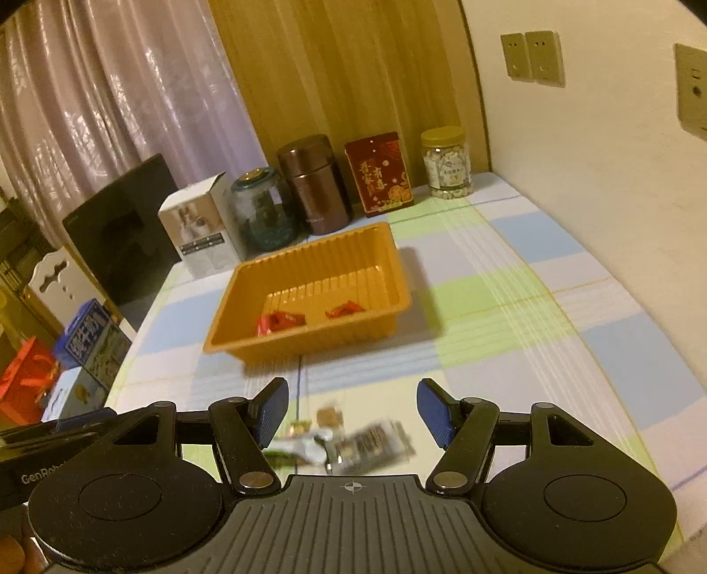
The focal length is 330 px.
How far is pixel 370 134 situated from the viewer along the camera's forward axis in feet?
2.13

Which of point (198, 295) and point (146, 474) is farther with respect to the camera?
point (198, 295)

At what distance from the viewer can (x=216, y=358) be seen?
47.6cm

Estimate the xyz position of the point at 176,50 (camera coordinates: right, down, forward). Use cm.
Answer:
(-82.3, -118.0, 101.5)

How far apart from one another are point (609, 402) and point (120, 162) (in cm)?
194.0

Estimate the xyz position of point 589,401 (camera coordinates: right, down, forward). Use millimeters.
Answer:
(241, 99, 266)

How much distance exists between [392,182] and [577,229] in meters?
0.37

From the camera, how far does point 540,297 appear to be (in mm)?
391

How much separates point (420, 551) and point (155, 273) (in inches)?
41.78

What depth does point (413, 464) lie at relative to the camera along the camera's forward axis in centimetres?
28.5

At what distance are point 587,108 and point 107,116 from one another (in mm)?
1842

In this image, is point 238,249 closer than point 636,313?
No

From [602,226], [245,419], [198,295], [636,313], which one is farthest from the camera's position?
[198,295]

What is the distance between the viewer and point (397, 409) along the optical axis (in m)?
0.34

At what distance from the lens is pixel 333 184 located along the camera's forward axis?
628mm

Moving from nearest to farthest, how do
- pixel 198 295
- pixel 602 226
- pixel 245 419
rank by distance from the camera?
1. pixel 245 419
2. pixel 602 226
3. pixel 198 295

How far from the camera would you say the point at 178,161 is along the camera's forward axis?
54.26 inches

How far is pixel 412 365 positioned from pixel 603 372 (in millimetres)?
226

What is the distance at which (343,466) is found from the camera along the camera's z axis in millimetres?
281

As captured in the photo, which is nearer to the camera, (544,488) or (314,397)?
(544,488)

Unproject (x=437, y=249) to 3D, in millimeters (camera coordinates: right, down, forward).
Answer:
(137, -93, 531)

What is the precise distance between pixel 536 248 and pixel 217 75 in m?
1.45

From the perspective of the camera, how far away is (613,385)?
0.27m
